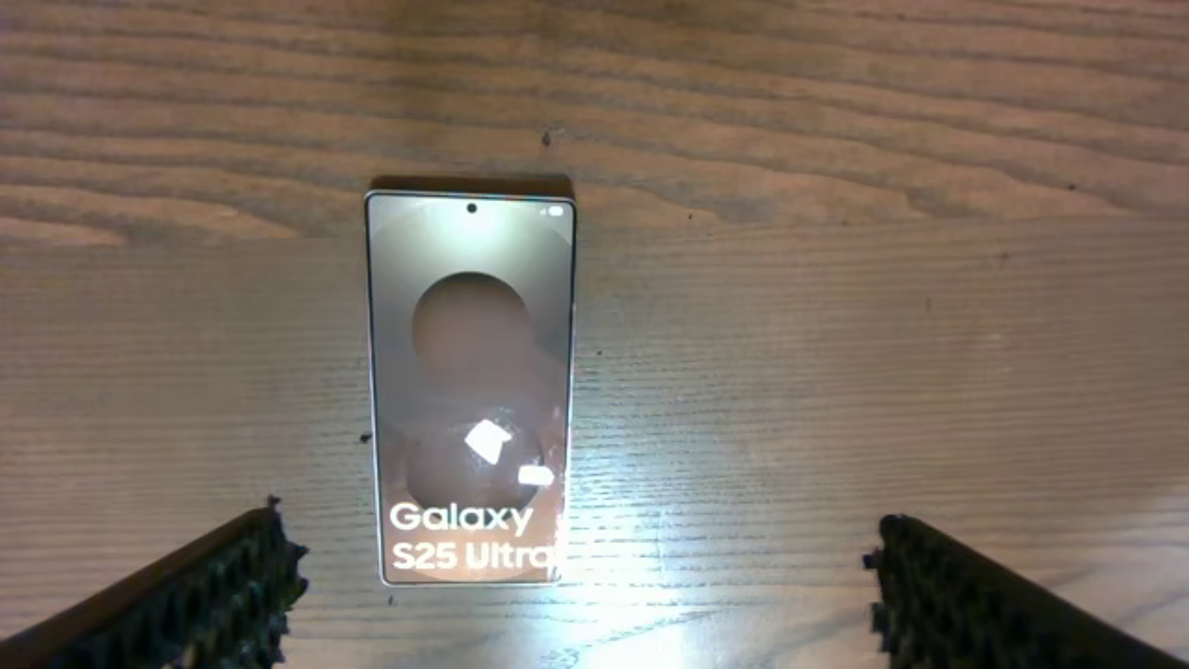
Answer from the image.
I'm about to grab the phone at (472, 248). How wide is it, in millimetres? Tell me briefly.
The span of the phone at (472, 248) from edge to edge is 77 millimetres.
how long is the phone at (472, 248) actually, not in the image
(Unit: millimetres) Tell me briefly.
The longest side of the phone at (472, 248) is approximately 167 millimetres.
